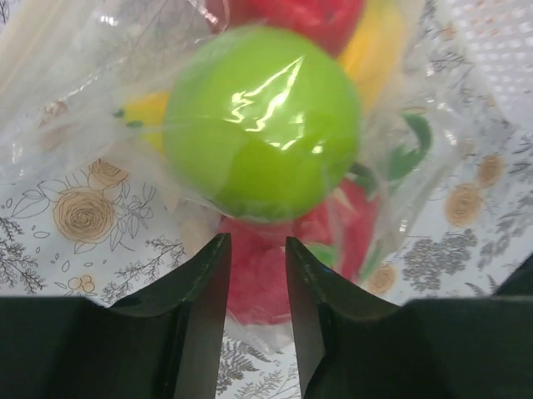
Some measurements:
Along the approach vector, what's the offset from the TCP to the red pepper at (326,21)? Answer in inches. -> around 2.5 in
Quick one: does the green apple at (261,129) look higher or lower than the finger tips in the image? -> higher
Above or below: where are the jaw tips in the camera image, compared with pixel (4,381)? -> above
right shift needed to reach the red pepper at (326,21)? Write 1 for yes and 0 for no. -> 1
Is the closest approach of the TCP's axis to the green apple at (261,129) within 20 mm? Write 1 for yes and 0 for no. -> 0
